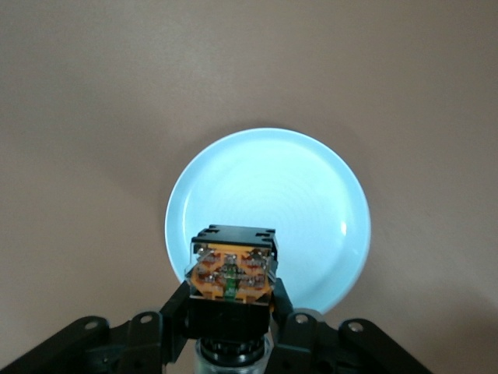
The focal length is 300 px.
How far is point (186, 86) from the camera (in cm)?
27.5
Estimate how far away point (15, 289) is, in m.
0.301
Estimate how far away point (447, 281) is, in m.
0.298
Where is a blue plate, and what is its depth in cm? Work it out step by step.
Location: (272, 178)
Opposite edges: (173, 191), (369, 236)
Span in pixels = √((369 - 173)² + (236 - 191)²) = 201 px
Real span ≈ 18.2 cm
Depth = focal length × real span / span in pixels = 300 × 18.2 / 201 = 27.2 cm
